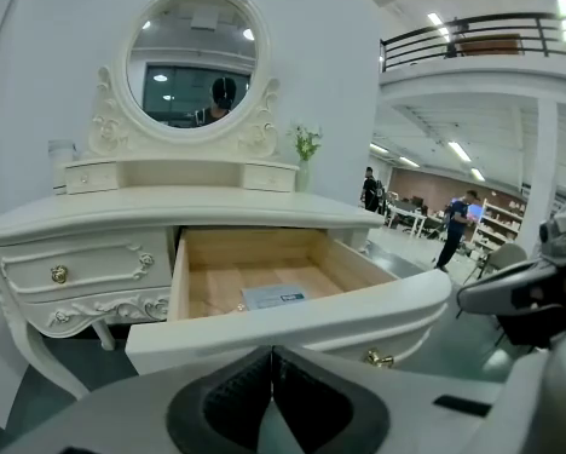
What's the distance to the small plant at <305, 141> from the camera position?
=> 0.635 m
I want to know how far pixel <404, 131> is from the camera.
=> 3.537 m
Guess how far pixel <271, 116> is from the lens.
=> 0.628 m
